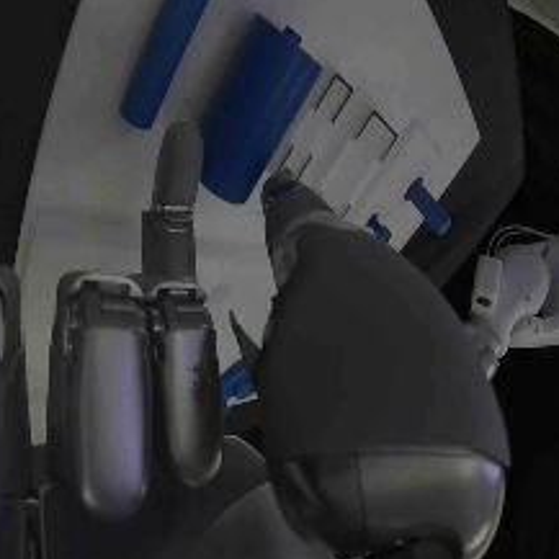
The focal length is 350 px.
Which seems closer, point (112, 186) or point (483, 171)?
point (112, 186)

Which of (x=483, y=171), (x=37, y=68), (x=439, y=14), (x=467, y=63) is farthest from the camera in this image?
(x=483, y=171)

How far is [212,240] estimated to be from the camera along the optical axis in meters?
0.205

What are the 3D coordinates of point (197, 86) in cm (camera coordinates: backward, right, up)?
(-13.7, -3.4, 6.7)

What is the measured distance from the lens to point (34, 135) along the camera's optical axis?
4.23 inches

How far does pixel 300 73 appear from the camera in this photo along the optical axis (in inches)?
4.86

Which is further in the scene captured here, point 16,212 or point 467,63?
point 467,63

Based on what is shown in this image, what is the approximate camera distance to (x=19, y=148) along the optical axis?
0.106 meters

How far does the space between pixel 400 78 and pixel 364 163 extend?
5.5cm

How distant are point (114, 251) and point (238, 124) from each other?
80 millimetres

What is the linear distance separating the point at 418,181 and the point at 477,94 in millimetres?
102

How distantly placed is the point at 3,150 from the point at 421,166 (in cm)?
30.2

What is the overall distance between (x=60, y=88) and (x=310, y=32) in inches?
4.53

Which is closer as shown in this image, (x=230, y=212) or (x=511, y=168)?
(x=230, y=212)

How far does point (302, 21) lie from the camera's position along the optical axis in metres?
0.145

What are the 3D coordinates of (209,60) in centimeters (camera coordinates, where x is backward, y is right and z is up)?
(-13.2, -2.7, 7.4)

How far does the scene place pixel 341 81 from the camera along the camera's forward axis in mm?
168

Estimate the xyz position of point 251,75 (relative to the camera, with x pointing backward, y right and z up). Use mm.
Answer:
(-123, -9, 62)

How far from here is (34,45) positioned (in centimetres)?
8.8

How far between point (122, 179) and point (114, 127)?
2.2 centimetres

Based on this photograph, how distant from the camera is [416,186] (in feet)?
0.978

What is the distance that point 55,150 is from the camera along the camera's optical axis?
115 millimetres

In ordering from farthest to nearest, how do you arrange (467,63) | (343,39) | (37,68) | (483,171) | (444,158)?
(483,171), (444,158), (467,63), (343,39), (37,68)
